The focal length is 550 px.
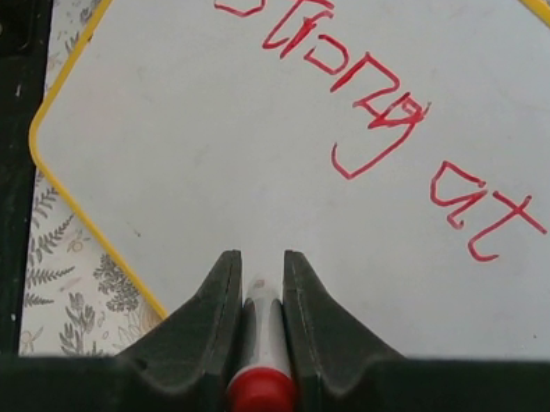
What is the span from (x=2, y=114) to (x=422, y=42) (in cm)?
36.5

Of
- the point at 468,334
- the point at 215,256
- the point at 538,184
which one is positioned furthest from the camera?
the point at 215,256

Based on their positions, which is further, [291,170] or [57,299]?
[57,299]

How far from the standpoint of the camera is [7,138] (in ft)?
1.48

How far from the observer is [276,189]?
0.987ft

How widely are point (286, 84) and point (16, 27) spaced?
0.33 meters

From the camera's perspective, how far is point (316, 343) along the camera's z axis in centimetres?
8.9

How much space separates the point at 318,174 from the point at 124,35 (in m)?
0.14

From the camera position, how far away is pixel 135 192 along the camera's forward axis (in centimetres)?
34.0

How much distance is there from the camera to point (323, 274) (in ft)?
0.98

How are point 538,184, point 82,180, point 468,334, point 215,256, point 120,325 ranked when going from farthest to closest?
1. point 120,325
2. point 82,180
3. point 215,256
4. point 468,334
5. point 538,184

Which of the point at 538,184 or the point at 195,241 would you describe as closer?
the point at 538,184

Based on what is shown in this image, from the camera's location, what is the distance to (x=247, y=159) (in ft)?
1.00

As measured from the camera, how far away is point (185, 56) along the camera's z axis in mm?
308

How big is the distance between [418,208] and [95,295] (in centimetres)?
24.7

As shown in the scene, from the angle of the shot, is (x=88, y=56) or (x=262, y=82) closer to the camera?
(x=262, y=82)

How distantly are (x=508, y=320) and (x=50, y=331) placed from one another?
0.991 feet

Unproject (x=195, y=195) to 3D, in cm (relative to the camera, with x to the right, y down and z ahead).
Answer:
(-4.7, -0.6, 32.2)

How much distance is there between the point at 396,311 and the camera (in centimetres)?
28.5

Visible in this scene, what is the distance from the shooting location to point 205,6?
29.7cm

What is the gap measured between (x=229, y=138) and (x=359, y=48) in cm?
8.7

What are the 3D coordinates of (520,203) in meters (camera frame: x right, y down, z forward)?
(0.113, -0.001, 0.252)

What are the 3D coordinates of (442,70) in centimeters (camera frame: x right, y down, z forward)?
(7.8, -6.4, 25.6)
